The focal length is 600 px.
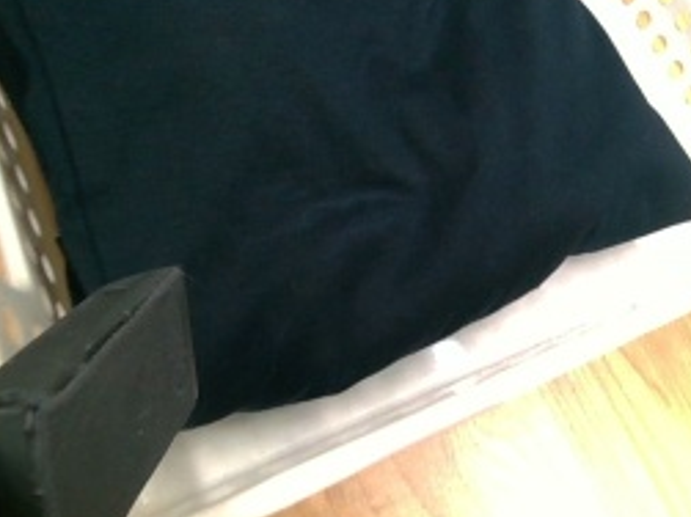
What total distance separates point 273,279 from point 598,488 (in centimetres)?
14.1

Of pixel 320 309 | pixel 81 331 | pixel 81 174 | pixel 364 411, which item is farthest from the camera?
pixel 364 411

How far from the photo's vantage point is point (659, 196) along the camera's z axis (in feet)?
0.693

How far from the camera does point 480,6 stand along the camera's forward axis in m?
0.218

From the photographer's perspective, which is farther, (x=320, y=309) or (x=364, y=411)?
(x=364, y=411)

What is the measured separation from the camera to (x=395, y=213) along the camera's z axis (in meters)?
0.186

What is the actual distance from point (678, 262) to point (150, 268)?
21.1 cm

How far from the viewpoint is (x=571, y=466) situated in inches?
8.28

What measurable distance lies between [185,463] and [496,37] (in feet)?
0.582

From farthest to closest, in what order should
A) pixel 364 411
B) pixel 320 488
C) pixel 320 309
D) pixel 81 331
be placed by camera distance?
1. pixel 364 411
2. pixel 320 309
3. pixel 320 488
4. pixel 81 331

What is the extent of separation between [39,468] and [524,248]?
0.160m

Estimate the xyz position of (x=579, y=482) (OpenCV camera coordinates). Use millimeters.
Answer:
(84, 81, 209)

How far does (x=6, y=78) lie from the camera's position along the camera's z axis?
0.156m

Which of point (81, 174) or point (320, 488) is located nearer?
point (320, 488)

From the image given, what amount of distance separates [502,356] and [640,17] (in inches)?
7.37

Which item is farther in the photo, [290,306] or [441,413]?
[290,306]

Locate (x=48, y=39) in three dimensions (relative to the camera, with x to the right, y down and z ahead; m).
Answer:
(-0.072, -0.053, 0.151)

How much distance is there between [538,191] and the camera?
189 millimetres

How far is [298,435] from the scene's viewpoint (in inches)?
7.61

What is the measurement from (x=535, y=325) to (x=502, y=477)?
0.183 feet

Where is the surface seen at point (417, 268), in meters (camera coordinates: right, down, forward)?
(0.022, 0.003, 0.183)

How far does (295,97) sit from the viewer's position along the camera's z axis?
0.178 m

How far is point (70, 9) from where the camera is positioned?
15.6cm
